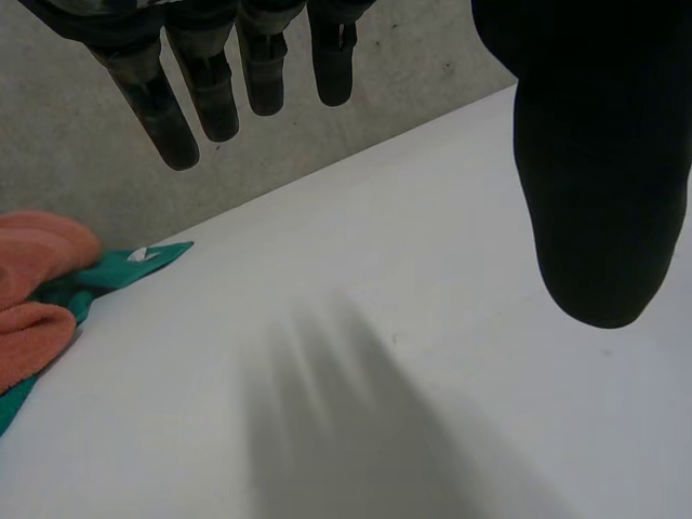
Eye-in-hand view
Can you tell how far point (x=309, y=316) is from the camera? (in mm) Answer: 315 millimeters
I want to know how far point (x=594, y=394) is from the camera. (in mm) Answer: 178 millimeters
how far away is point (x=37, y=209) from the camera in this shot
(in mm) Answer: 636 millimeters
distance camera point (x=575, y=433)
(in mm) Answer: 166 millimeters
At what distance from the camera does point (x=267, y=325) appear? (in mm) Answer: 325 millimeters
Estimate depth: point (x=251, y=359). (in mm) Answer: 293 millimeters
